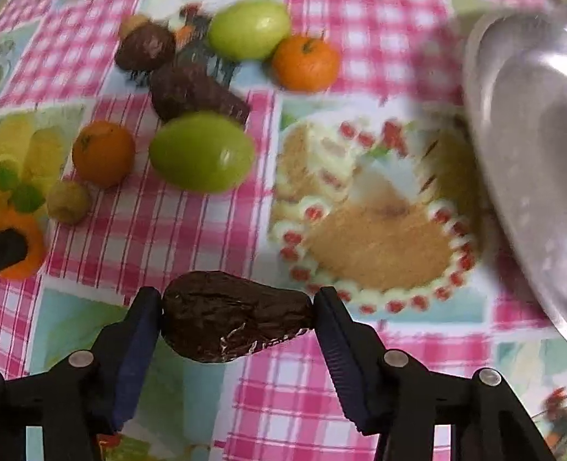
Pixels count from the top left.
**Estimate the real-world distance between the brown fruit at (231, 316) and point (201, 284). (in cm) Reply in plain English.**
Close to 1.6 cm.

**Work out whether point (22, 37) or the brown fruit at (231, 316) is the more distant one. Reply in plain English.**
Looks like point (22, 37).

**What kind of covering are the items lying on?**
A patterned tablecloth with pink checks

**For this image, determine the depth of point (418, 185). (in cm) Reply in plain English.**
I'd estimate 16.3 cm.

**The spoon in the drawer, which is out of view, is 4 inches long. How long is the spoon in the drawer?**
4 inches

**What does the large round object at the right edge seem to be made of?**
It seems to be made of silvery metal.

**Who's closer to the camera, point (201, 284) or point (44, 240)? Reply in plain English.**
Point (201, 284), by the look of it.

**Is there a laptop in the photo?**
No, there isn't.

